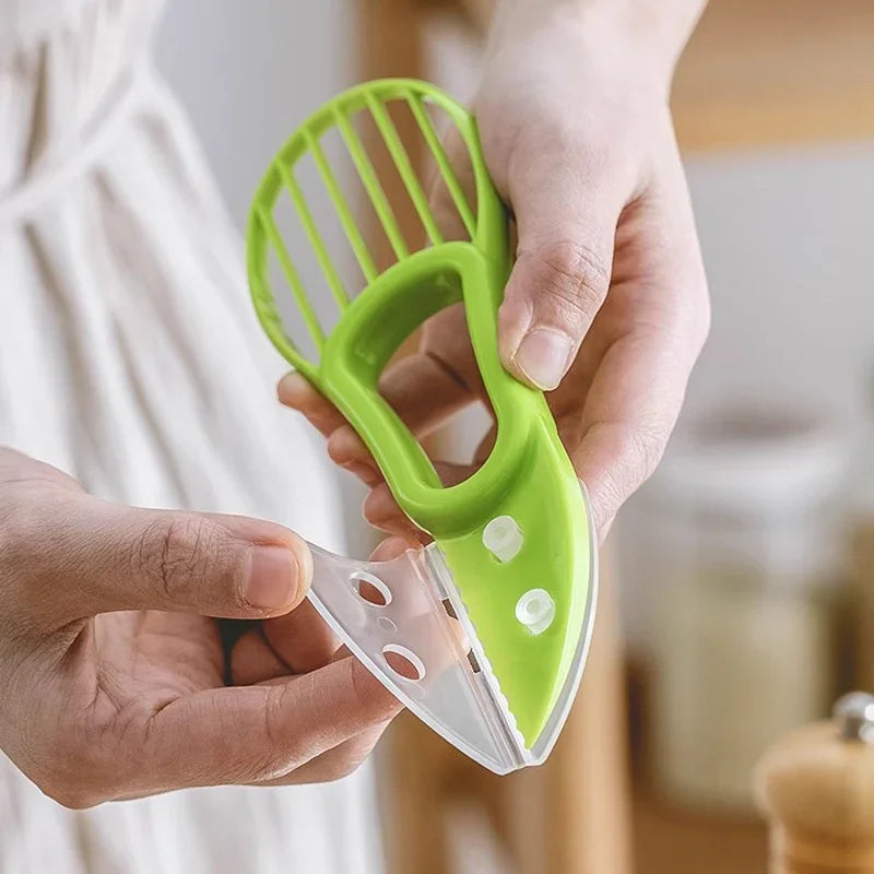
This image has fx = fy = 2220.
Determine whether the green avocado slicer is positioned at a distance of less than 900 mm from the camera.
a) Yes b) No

a

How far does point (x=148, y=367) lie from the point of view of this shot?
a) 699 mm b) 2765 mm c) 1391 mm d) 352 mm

a

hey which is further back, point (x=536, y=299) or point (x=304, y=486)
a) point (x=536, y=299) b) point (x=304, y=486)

b

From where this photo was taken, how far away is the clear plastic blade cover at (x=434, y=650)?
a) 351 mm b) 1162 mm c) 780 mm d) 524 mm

d

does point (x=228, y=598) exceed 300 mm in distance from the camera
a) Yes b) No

a

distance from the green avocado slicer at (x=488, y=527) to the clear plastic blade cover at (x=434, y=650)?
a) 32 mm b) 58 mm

a

